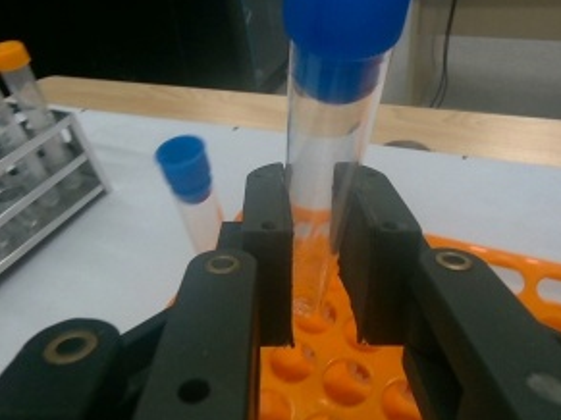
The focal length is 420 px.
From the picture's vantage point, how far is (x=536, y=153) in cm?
33.9

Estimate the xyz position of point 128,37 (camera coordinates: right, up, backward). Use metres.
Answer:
(-0.436, 0.494, -1.190)

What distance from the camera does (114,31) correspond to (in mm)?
1145

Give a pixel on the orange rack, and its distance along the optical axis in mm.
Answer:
(550, 282), 180 mm

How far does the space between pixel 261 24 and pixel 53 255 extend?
58.35 inches

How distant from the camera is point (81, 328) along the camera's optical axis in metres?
0.062

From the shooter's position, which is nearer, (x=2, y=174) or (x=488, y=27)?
(x=2, y=174)

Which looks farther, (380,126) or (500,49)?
(500,49)

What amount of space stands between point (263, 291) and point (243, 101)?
1.405 feet

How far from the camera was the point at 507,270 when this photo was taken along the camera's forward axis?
0.193 m

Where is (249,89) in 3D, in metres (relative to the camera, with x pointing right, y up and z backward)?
(-0.118, 0.465, -1.610)

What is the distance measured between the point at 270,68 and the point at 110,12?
720 millimetres

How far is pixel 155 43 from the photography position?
1.274m

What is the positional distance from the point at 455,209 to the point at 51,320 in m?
0.267

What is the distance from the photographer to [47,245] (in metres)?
0.307

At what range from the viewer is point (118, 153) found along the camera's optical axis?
38.8 cm

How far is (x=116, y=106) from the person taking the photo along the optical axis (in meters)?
0.512

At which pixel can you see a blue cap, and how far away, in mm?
(347, 22), 50 mm

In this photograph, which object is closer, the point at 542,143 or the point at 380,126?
the point at 542,143
